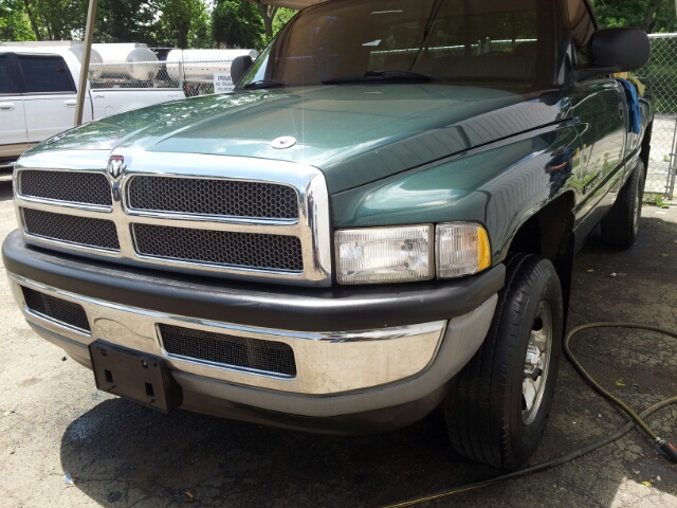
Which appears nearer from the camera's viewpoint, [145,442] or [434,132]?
[434,132]

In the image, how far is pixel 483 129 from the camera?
2.27 m

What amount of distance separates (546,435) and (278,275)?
1.57 meters

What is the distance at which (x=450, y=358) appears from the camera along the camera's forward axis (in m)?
1.88

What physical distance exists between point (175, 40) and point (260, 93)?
42.6 m

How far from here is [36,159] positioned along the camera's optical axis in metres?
2.41

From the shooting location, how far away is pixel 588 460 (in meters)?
2.52

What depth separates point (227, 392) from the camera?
2.00 meters

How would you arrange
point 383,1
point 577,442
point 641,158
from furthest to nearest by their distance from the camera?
1. point 641,158
2. point 383,1
3. point 577,442

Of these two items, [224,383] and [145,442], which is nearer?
[224,383]

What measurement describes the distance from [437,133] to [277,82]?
1.53 meters

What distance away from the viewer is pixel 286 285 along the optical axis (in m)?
1.89

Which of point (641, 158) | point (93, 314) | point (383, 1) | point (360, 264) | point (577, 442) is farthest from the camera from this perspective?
point (641, 158)

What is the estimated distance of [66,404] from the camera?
10.2 ft

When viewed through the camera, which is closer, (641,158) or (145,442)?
(145,442)

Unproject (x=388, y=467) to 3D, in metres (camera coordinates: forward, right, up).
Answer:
(2.52, 0.20, -0.87)

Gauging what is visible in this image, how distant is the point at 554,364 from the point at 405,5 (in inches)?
77.9

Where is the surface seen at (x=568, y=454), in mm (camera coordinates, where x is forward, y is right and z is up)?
(2537, 945, -823)

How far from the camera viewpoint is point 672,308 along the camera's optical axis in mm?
4098

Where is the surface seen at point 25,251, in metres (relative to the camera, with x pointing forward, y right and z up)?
(2.51, -1.27, 0.01)

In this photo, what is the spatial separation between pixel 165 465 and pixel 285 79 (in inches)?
82.3

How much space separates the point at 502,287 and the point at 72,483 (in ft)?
6.15

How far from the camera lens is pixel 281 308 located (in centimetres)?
180
